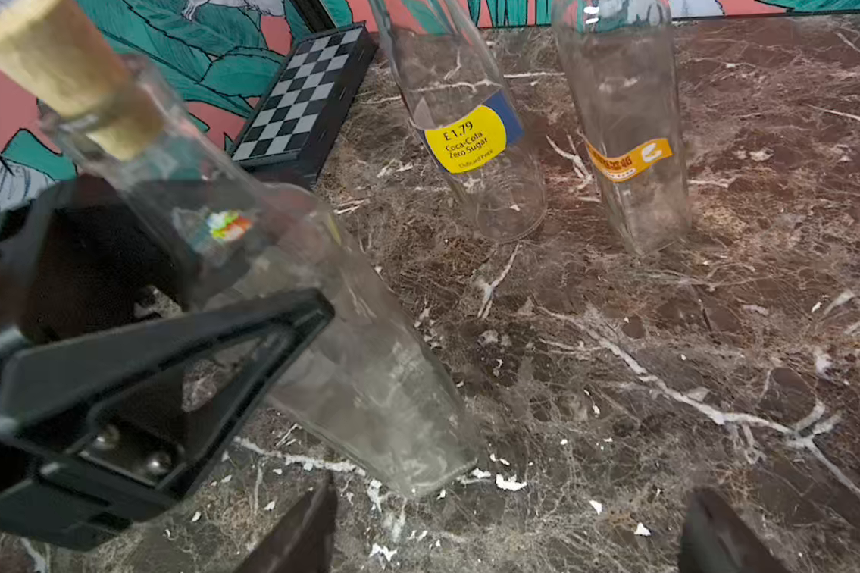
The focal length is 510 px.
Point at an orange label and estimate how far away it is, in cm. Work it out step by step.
Position in the image: (618, 168)
Opposite edges: (592, 162), (663, 158)
Apparent span = √((663 − 592)² + (162 − 158)²) = 71 px
Real span ≈ 4.3 cm
Depth = focal length × real span / apparent span = 510 × 4.3 / 71 = 30.9 cm
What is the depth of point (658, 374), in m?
0.339
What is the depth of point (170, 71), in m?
0.674
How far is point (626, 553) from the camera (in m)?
0.288
